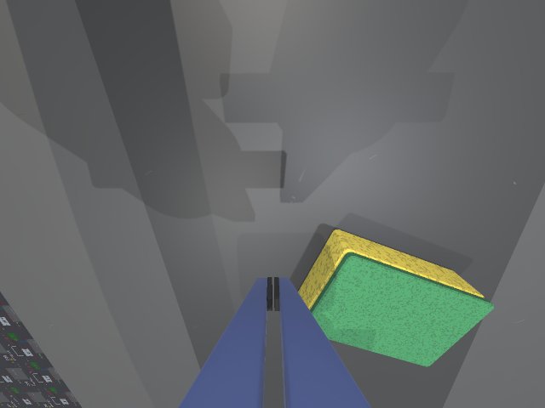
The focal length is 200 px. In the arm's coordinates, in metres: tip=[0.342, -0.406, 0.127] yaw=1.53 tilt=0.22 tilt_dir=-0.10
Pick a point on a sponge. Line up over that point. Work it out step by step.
Sponge: at (389, 300)
Spot straight below the gripper: (273, 226)
Offset right in the picture ≈ 0.080 m
Offset up in the picture ≈ -0.038 m
Picture right, in the arm's axes = (cos(yaw), sin(yaw)) = (cos(1.53), sin(1.53)) = (0.041, 0.999)
Picture up, in the arm's axes = (-sin(yaw), cos(yaw)) = (-0.999, 0.041)
Move = offset right × picture right + offset up × picture up = 0.080 × (0.041, 0.999) + (-0.038) × (-0.999, 0.041) = (0.041, 0.078) m
Goal = tip + move = (0.342, -0.406) + (0.041, 0.078) = (0.383, -0.328) m
Distance to move = √(0.041² + 0.078²) = 0.088 m
Lined up to begin with (within 0.02 m)? 0.088 ≥ 0.02, so no
